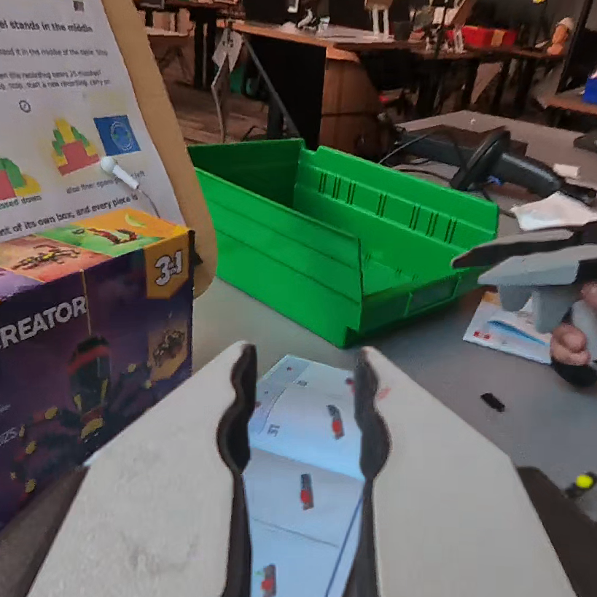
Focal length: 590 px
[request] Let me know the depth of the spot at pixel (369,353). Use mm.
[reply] Roughly 126 mm
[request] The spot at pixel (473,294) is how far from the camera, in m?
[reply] Roughly 0.648 m
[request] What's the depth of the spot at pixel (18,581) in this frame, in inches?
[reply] Roughly 2.8 in
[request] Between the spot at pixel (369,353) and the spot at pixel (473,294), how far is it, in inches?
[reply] Roughly 21.7 in
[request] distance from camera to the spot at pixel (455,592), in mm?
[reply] Roughly 68 mm
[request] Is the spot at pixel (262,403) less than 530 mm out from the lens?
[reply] Yes
